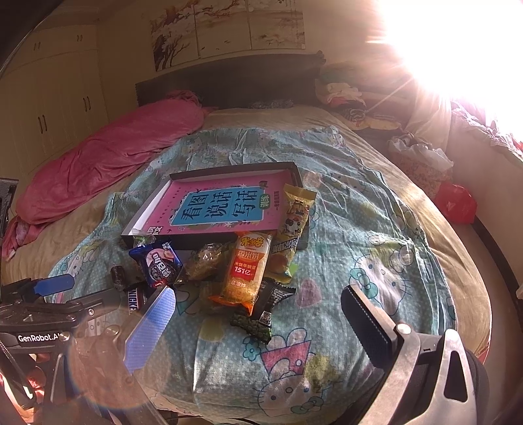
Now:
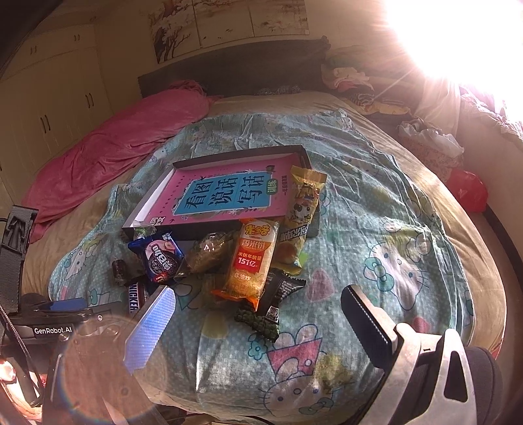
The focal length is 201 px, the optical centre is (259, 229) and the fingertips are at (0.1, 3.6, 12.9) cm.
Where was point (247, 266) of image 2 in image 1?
[242, 275]
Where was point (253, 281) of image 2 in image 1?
[248, 288]
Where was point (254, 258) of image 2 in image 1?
[249, 267]
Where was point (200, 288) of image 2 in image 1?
[197, 295]
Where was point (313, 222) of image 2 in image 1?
[303, 236]
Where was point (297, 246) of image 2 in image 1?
[288, 257]
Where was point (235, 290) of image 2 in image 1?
[232, 296]
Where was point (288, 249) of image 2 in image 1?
[280, 260]
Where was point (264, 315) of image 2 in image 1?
[258, 319]
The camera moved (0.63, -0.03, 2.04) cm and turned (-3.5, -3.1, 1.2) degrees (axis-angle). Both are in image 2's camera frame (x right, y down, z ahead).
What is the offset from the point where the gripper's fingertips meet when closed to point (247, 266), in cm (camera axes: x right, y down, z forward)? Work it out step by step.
Same point in image 1: (242, 275)
Lens distortion: small
With the camera's turn undone = (242, 275) rotated by (3.5, 3.1, -1.2) degrees = (254, 262)
Disparity in x = 254 − 247 = 7 px, too small to triangulate
Estimated depth ≈ 18.4 cm
Right of the camera = (x − centre x) × depth ÷ focal length = (247 − 259) × 18.4 ÷ 201 = -1.1 cm
Down from the camera = (y − centre y) × depth ÷ focal length = (266 − 229) × 18.4 ÷ 201 = 3.4 cm
From the fingertips = (right, down, depth) − fingertips = (-1.1, 3.4, 18.4) − (0.1, 3.6, 12.9) = (-1.2, -0.2, 5.5) cm
Is that point where the fingertips would close? no
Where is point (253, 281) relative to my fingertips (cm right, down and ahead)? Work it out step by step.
Same point in image 1: (248, 288)
Lens distortion: small
With the camera's turn undone = (248, 288) rotated by (3.5, 3.1, -1.2) degrees = (260, 275)
Disparity in x = 260 − 253 = 7 px, too small to triangulate
Estimated depth ≈ 17.5 cm
Right of the camera ≈ -0.5 cm
Down from the camera ≈ 4.7 cm
From the fingertips = (right, down, depth) − fingertips = (-0.5, 4.7, 17.5) − (0.1, 3.6, 12.9) = (-0.6, 1.1, 4.6) cm
Is that point where the fingertips would close? no
